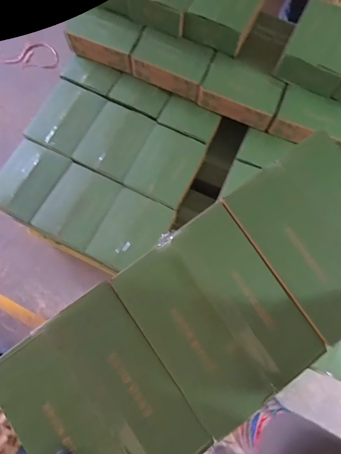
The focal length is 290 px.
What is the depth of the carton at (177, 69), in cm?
106.2
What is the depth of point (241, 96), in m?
0.983
